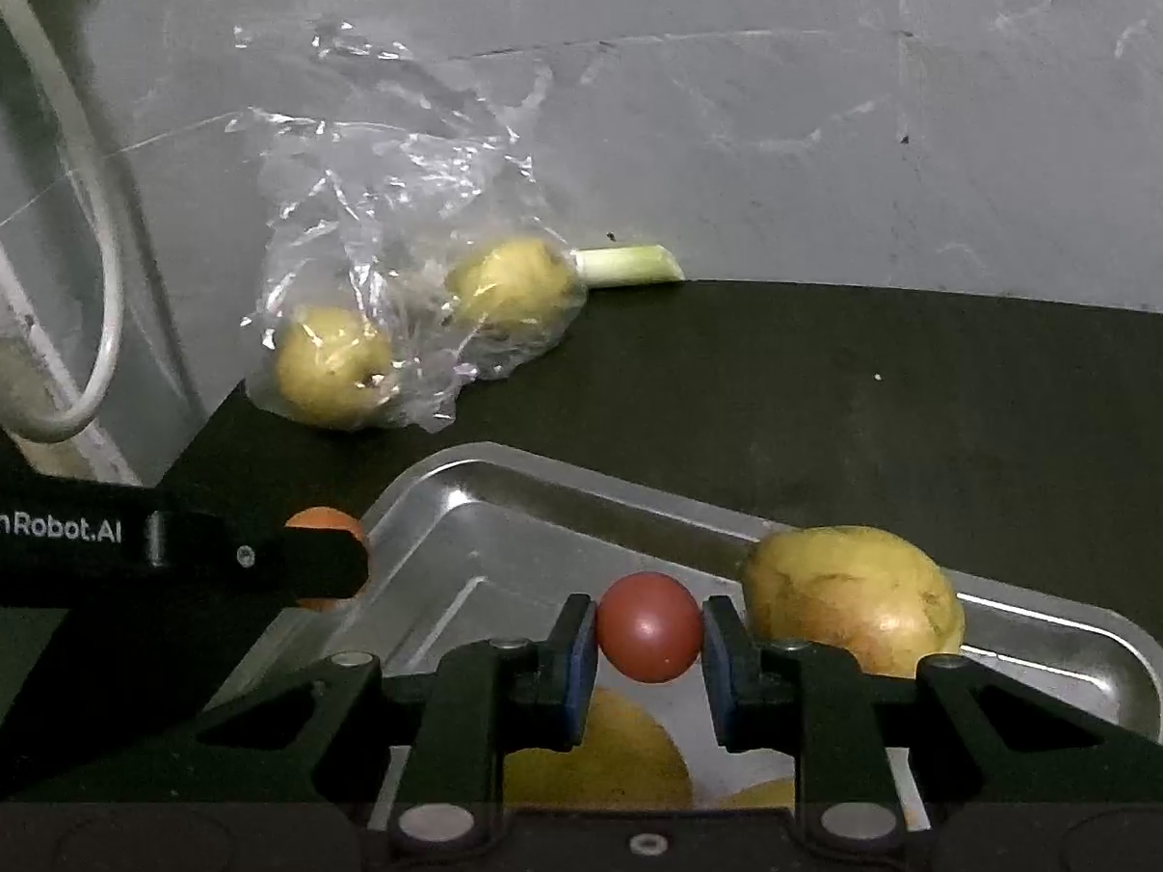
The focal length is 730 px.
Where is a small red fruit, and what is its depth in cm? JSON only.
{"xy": [648, 626], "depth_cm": 13.2}
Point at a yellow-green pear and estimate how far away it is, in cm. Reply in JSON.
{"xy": [854, 597], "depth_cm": 17.8}
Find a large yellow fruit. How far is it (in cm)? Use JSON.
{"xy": [613, 756], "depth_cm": 15.6}
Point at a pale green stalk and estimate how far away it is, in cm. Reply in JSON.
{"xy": [627, 265], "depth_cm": 38.8}
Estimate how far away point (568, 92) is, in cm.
34.0
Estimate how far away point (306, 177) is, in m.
0.310
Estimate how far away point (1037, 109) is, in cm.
29.1
